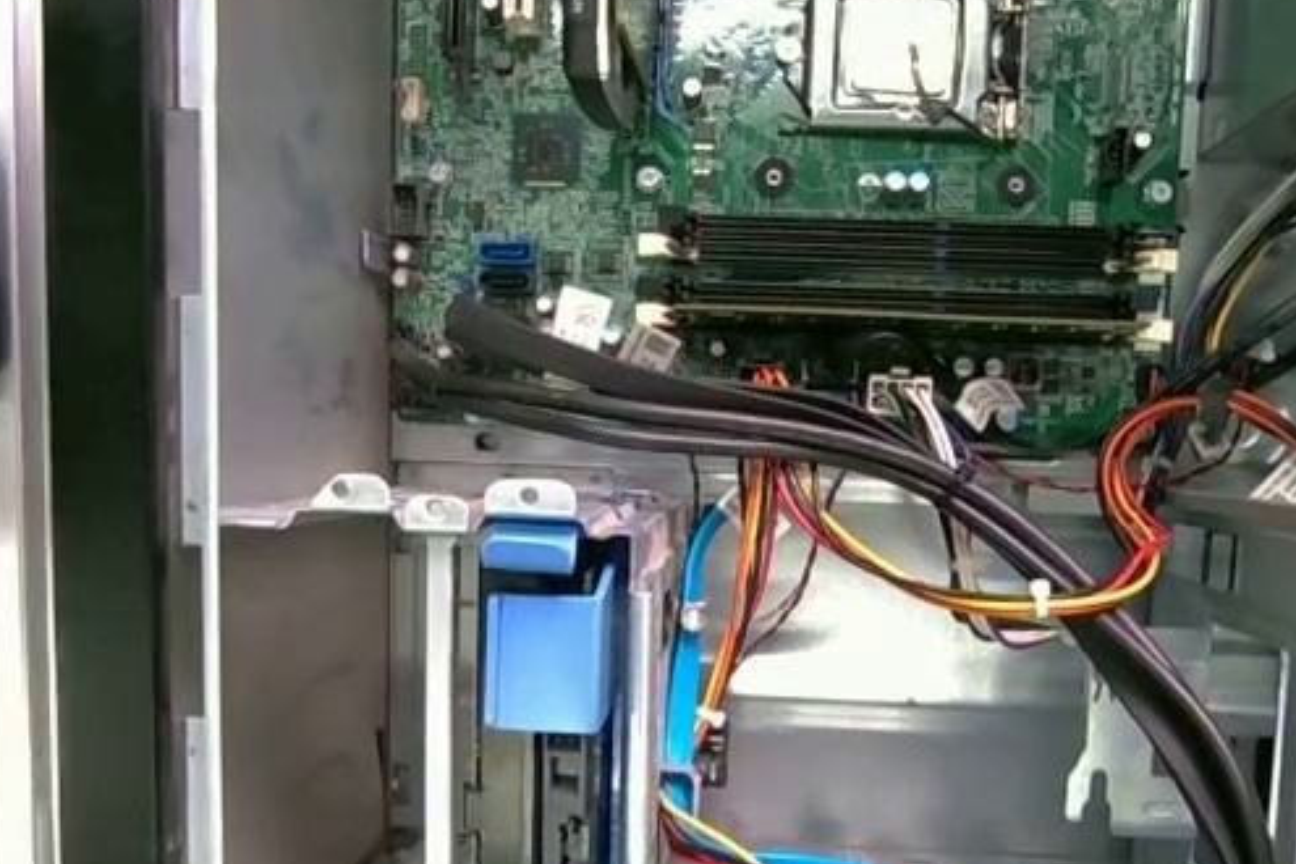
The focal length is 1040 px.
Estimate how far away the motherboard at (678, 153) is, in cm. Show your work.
Physical span ≈ 24.3 cm
Edges: (400, 142), (1179, 174)
Apparent span = √((1179 - 400)² + (174 - 142)²) = 780 px
Distance = focal length × physical span / apparent span = 1040 × 24.3 / 780 = 32.4 cm
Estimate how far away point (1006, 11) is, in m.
0.311
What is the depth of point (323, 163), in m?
0.283
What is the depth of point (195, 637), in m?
0.188
